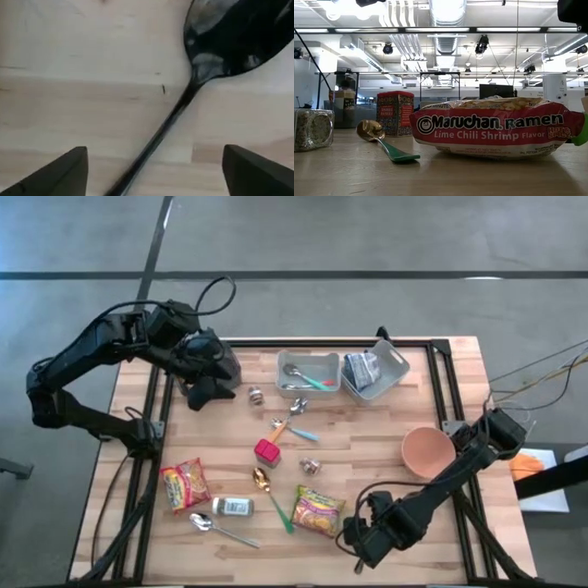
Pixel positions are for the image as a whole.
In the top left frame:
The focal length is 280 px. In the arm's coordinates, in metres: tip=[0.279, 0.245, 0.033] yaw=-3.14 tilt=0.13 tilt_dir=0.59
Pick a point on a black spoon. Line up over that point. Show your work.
Black spoon: pixel (239, 22)
Where the gripper would land: (164, 117)
Gap right in the picture ≈ 0.029 m
Gap up in the picture ≈ 0.050 m
Picture right, in the arm's axes = (cos(yaw), sin(yaw)) = (cos(-3.14), sin(-3.14)) = (-1.000, -0.002)
Picture up, in the arm's axes = (-sin(yaw), cos(yaw)) = (0.002, -1.000)
Move = gap right × picture right + gap up × picture up = 0.029 × (-1.000, -0.002) + 0.050 × (0.002, -1.000) = (-0.029, -0.050) m
Target = tip + move = (0.279, 0.245) + (-0.029, -0.050) = (0.250, 0.195) m
Length of the move = √((-0.029)² + (-0.050)²) = 0.058 m
Lined up already (within 0.02 m)? 0.058 ≥ 0.02, so no
